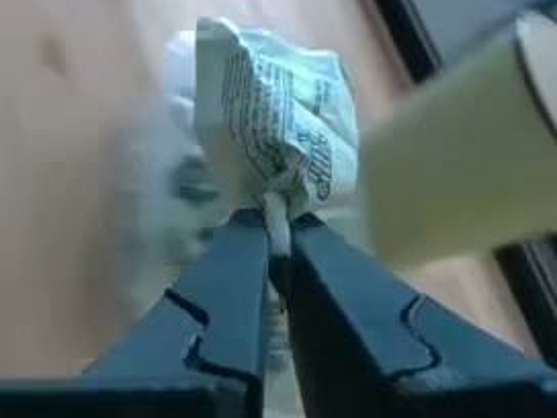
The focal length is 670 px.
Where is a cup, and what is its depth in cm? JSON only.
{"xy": [504, 164], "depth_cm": 27.9}
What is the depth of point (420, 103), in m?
0.322
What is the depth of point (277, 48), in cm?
12.5
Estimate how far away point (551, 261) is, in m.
2.460
